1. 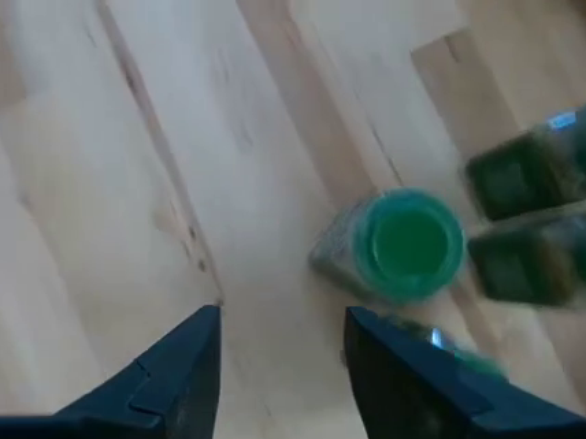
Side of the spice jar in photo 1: right.
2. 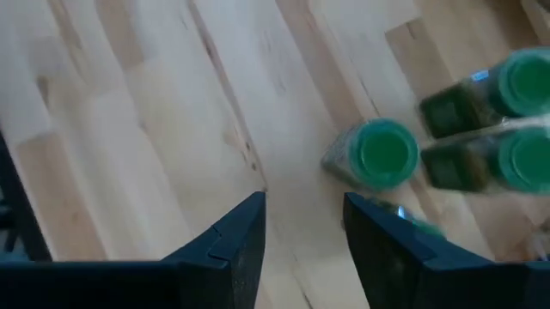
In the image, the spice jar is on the right.
